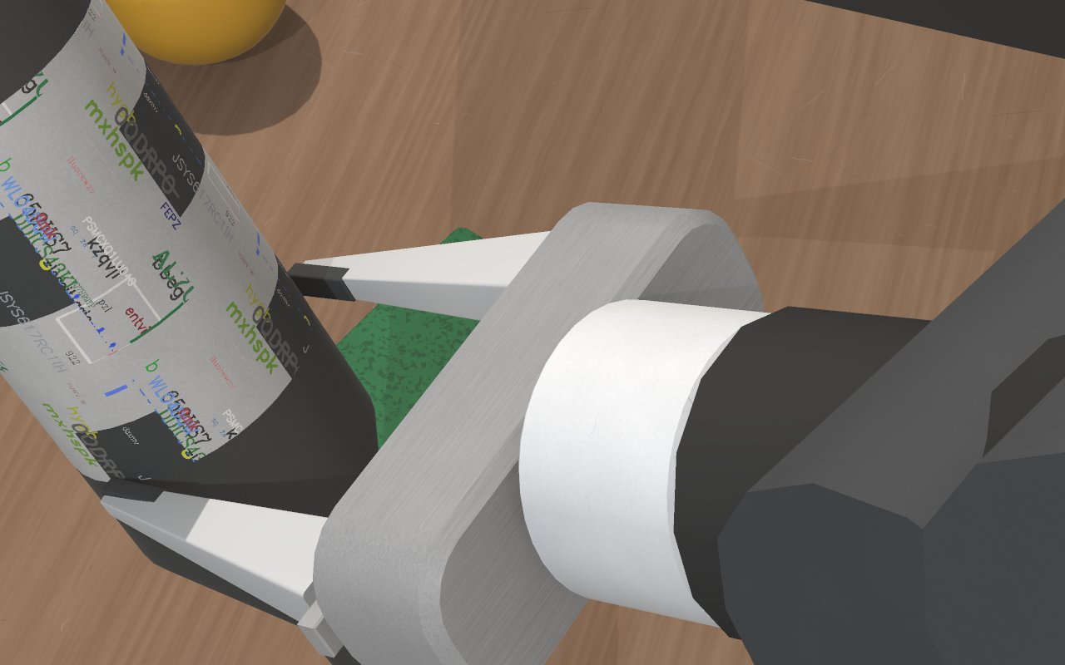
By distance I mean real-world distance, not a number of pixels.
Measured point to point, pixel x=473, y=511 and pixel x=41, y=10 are 158 mm apart.
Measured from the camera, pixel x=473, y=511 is 494 mm away.
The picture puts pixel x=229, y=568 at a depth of 550 mm.
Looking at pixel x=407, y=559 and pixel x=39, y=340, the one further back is pixel x=39, y=340.
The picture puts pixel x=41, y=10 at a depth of 539 mm.
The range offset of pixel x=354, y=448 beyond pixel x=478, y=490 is 127 mm.
